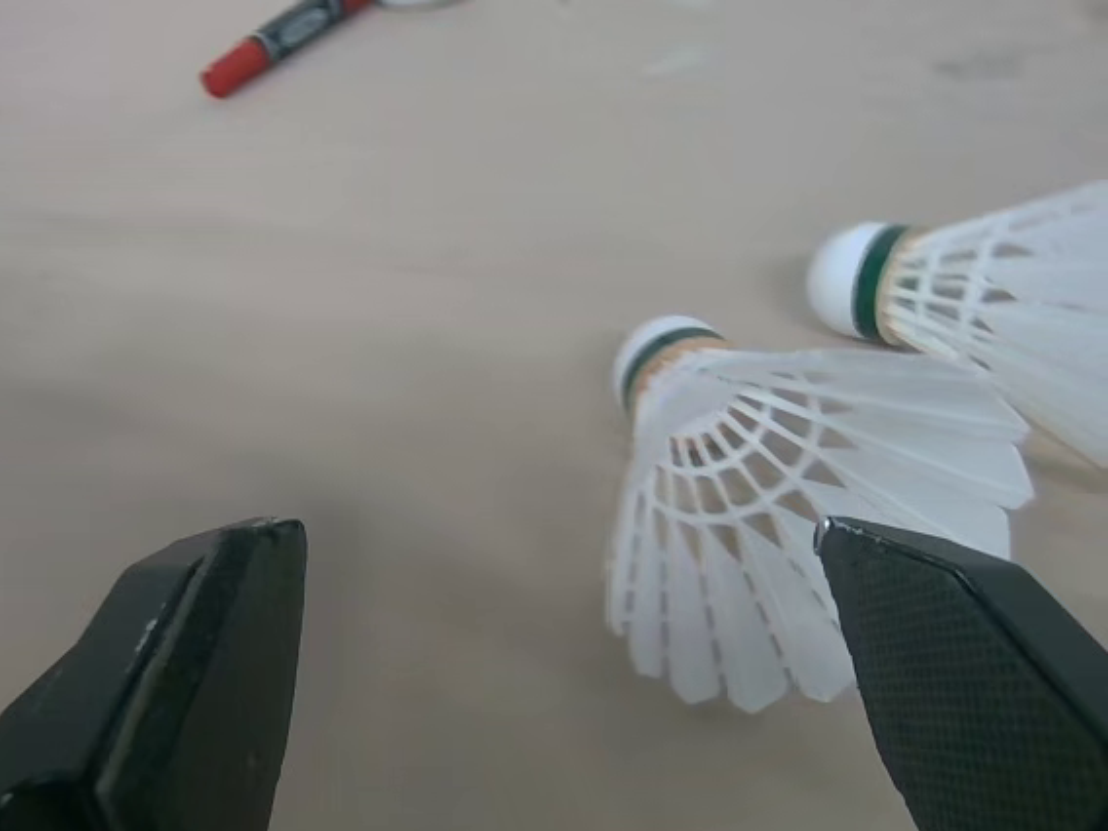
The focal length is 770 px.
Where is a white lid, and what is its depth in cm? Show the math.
Location: (837, 262)
Edges: (833, 329), (851, 229)
Apparent size = √((851 − 833)² + (329 − 229)²) = 102 px
Physical size ≈ 2.6 cm
Depth = focal length × physical size ÷ apparent size = 770 × 2.6 ÷ 102 = 19.6 cm
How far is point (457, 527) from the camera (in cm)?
17.2
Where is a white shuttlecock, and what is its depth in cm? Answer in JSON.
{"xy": [759, 443], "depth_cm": 15.0}
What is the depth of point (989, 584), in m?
0.071
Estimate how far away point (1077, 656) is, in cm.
6.3
